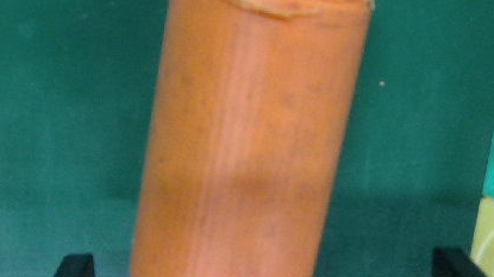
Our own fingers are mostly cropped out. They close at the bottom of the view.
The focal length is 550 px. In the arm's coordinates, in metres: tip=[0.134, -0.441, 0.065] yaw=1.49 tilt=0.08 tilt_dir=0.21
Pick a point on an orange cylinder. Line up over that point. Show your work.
Orange cylinder: pixel (262, 49)
Spot straight below the gripper: (261, 266)
Offset right in the picture: about -0.002 m
Offset up in the picture: about 0.068 m
Picture right, in the arm's axes = (cos(yaw), sin(yaw)) = (cos(1.49), sin(1.49)) = (0.081, 0.997)
Picture up, in the arm's axes = (-sin(yaw), cos(yaw)) = (-0.997, 0.081)
Move = offset right * picture right + offset up * picture up = -0.002 * (0.081, 0.997) + 0.068 * (-0.997, 0.081) = (-0.068, 0.004) m
Goal = tip + move = (0.134, -0.441) + (-0.068, 0.004) = (0.066, -0.437) m
Distance to move = sqrt((-0.068)^2 + 0.004^2) = 0.068 m
Lined up to begin with (within 0.02 m)? 0.068 >= 0.02, so no
